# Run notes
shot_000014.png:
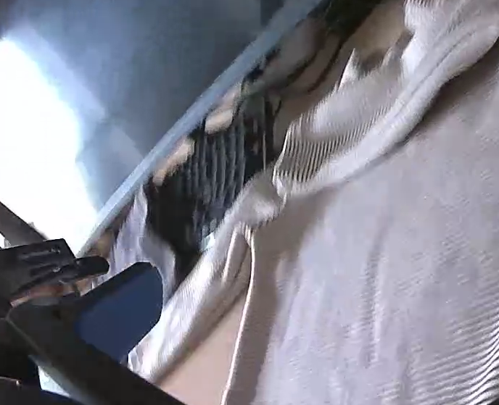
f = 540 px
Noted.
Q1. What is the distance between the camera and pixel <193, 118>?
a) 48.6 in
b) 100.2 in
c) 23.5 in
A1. c)

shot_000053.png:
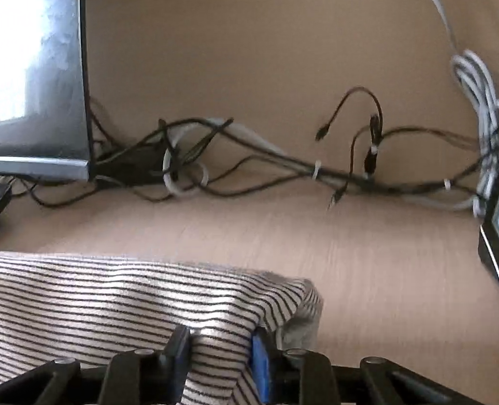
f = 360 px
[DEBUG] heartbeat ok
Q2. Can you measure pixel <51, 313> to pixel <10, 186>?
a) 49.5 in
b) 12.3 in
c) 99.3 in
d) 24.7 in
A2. b)

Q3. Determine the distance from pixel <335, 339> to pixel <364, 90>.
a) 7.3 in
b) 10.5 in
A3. b)

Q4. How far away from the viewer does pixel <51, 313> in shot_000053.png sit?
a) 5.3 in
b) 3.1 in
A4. a)

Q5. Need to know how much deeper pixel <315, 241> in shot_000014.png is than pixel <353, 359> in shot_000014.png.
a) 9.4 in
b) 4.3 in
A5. b)

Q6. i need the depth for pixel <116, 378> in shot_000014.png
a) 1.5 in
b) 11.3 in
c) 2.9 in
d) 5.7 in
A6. c)

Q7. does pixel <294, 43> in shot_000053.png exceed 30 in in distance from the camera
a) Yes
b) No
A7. b)

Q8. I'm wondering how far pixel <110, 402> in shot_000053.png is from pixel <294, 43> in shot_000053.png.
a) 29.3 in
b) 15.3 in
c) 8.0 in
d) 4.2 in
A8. b)

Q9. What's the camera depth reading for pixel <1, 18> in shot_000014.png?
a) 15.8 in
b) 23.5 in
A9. b)

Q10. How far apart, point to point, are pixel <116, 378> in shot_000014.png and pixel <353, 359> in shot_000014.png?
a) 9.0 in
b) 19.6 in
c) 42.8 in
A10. a)

